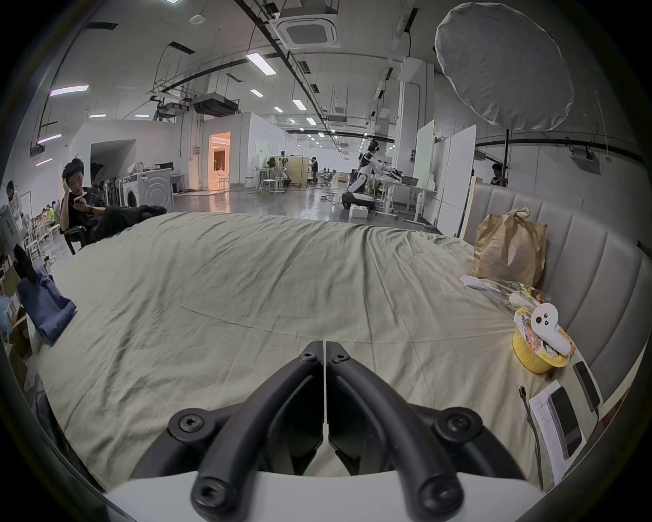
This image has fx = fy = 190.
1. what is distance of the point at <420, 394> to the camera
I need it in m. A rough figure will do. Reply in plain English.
In this image, the depth of the point at <420, 394> is roughly 0.2m.
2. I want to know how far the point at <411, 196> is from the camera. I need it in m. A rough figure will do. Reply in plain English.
Seen from the camera, the point at <411, 196> lies at a depth of 4.7m.
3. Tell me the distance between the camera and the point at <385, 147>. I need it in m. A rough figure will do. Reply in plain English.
The point at <385, 147> appears at a camera distance of 5.9m.
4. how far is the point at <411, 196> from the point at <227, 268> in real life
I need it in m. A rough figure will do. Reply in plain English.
The point at <411, 196> lies at a distance from the point at <227, 268> of about 5.2m.
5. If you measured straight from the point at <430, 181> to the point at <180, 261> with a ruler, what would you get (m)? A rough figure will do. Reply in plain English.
The straight-line distance between the point at <430, 181> and the point at <180, 261> is 4.0m.
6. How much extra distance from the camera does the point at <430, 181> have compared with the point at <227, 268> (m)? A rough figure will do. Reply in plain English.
The difference in camera distance, the point at <430, 181> minus the point at <227, 268>, is 2.7m.
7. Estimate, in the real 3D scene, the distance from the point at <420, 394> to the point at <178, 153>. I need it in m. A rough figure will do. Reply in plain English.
The distance from the point at <420, 394> to the point at <178, 153> is 8.3m.
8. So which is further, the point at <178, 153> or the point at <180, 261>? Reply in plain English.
Of the point at <178, 153> and the point at <180, 261>, the one farther from the camera is the point at <178, 153>.
